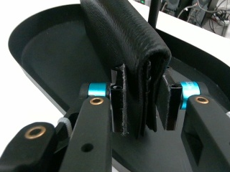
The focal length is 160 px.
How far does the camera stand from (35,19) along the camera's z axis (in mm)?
232

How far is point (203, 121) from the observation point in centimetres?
5.8

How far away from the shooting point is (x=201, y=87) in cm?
8.3

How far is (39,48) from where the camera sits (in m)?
0.227

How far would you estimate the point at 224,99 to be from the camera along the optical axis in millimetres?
163

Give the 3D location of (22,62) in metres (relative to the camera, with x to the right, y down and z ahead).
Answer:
(-0.117, -0.031, 0.208)

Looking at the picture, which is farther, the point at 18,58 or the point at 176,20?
the point at 176,20

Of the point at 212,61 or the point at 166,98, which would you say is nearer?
the point at 166,98

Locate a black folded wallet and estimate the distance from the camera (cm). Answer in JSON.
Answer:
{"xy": [130, 46], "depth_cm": 9.1}

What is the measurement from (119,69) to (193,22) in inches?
62.79

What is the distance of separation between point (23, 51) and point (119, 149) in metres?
0.182

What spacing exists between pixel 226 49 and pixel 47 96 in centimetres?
27.3

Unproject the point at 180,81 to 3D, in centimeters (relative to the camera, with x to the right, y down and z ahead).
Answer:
(8.0, -0.6, 18.3)

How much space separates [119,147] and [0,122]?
0.115 metres

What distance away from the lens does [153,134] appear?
0.471 feet

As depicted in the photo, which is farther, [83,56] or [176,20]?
[176,20]

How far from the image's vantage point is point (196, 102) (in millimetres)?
70

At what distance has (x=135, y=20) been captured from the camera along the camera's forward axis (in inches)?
3.86
